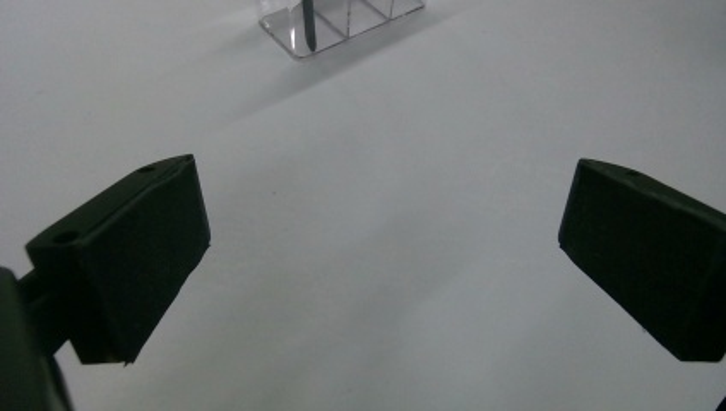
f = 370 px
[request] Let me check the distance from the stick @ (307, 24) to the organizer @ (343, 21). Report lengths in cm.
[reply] around 3.0 centimetres
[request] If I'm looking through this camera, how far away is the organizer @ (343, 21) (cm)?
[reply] around 25.6 centimetres
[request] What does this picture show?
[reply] Two dark gripper fingers reach over a plain pale surface, with part of a clear container holding a thin dark item at the top edge.
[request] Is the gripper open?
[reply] Yes, its two jaws are spread wide apart.
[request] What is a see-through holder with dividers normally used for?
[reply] It is normally used to keep small items sorted and upright.
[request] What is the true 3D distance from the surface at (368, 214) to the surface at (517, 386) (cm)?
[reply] around 10.7 centimetres
